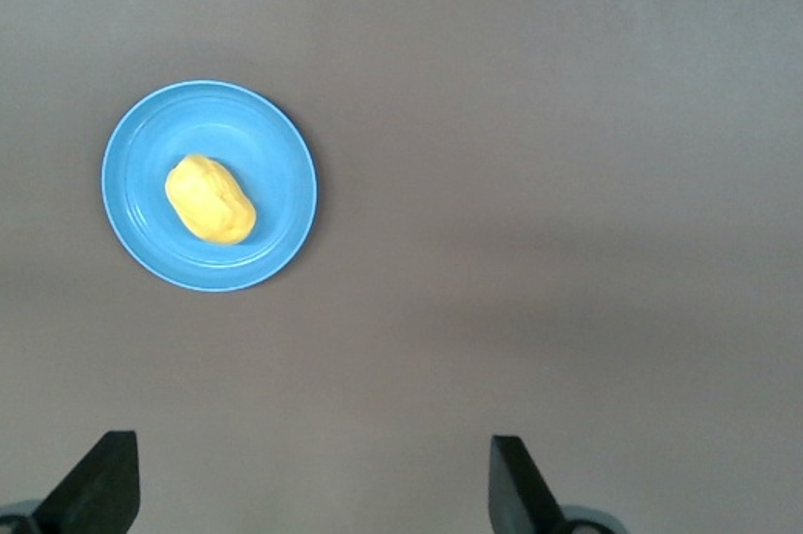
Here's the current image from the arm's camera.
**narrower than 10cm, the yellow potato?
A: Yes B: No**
A

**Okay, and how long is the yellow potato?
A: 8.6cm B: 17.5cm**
A

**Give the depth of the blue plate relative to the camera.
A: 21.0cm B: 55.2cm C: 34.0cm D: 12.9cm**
B

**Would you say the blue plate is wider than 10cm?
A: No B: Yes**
B

